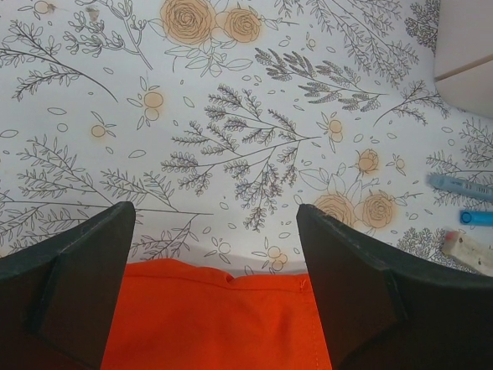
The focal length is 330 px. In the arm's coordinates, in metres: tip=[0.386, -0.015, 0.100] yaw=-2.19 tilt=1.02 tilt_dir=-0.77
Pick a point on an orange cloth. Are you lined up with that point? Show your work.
Orange cloth: pixel (184, 315)
Where the gripper would land if lowered straight down: (189, 211)
Offset right in the picture ~ -0.006 m
Offset up in the picture ~ -0.060 m
Picture right, in the arm's axes = (cos(yaw), sin(yaw)) = (cos(-2.19), sin(-2.19)) = (-0.580, -0.814)
Picture up, in the arm's axes = (-sin(yaw), cos(yaw)) = (0.814, -0.580)
Move = offset right * picture right + offset up * picture up = -0.006 * (-0.580, -0.814) + (-0.060) * (0.814, -0.580) = (-0.045, 0.040) m
Goal = tip + move = (0.386, -0.015) + (-0.045, 0.040) = (0.341, 0.025) m
Length of the move = sqrt((-0.045)**2 + 0.040**2) = 0.060 m
Lined up (within 0.02 m)? 0.060 >= 0.02, so no
